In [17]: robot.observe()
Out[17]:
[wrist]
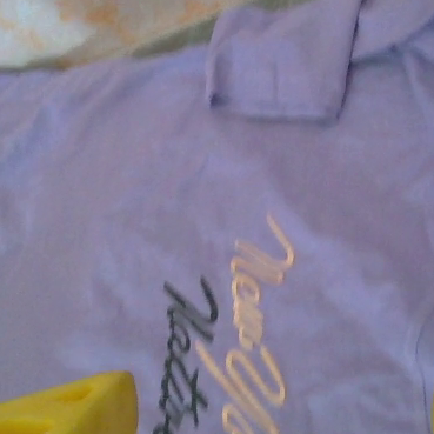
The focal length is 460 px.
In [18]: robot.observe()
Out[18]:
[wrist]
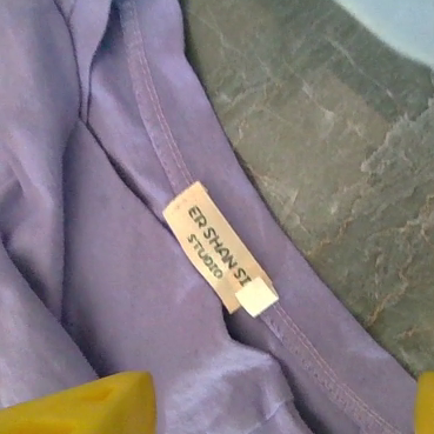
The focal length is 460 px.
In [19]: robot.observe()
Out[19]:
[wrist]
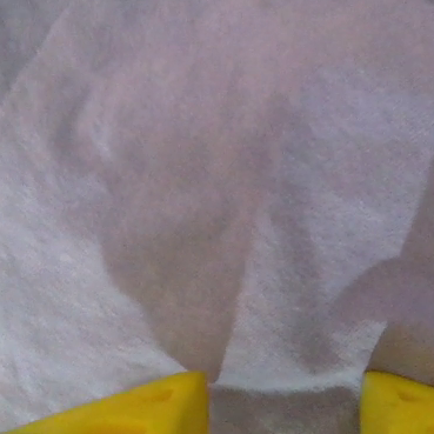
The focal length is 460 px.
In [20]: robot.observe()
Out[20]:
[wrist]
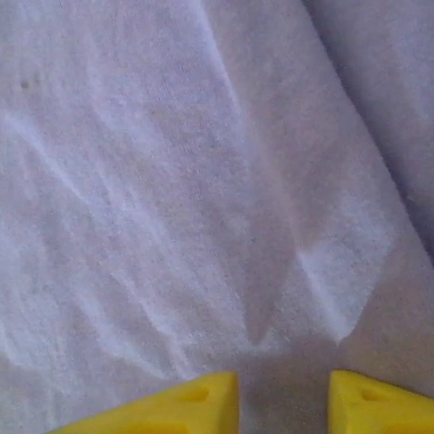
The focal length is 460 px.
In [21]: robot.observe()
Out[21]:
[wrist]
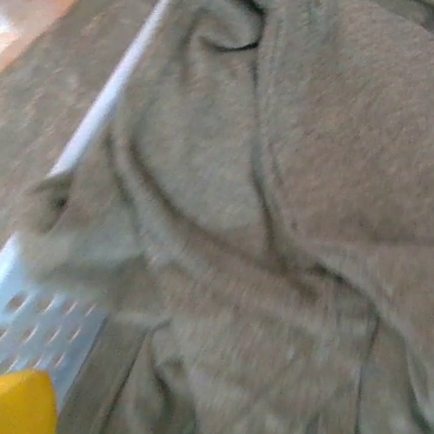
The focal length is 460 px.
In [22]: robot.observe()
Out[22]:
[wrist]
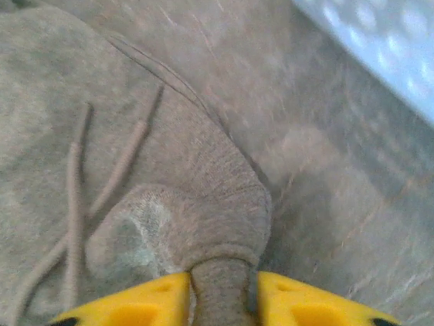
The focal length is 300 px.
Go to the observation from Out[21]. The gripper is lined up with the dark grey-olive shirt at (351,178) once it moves 2.6 centimeters right and 0.8 centimeters up.
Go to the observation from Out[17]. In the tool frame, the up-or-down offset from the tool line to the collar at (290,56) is 3.6 centimeters up.
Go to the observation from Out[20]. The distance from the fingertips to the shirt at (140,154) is 6.4 centimeters.
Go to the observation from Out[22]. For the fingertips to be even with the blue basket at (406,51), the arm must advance 3.6 centimeters.
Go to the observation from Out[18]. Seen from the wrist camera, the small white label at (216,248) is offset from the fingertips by 2.2 centimeters left.
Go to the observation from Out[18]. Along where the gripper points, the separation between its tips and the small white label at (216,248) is 5.6 centimeters.
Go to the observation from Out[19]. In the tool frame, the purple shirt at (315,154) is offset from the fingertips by 0.6 centimeters right, 4.3 centimeters up and 2.4 centimeters forward.
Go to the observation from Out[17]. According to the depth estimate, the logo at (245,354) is 29.1 centimeters from the camera.
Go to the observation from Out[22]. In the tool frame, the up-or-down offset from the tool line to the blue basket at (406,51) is 6.5 centimeters up.
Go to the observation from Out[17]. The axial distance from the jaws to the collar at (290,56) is 27.1 centimeters.
